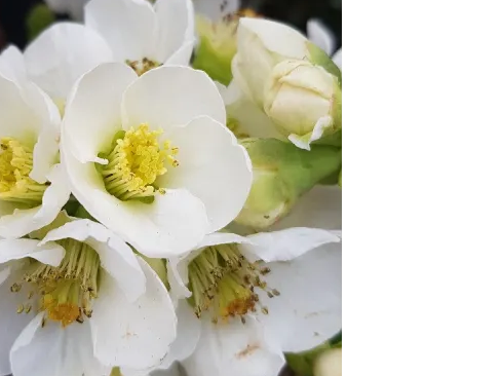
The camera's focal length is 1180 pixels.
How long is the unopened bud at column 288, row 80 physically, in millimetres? I'd say 26 millimetres.
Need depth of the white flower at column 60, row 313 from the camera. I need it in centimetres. About 21.1 centimetres from the camera.
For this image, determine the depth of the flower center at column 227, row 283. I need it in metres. 0.213 metres from the camera.
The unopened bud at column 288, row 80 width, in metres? About 0.015 metres, judging by the image.
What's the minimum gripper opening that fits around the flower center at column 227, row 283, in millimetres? Just about 17 millimetres.
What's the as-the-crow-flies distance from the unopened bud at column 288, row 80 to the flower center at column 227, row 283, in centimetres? Close to 3.8 centimetres.
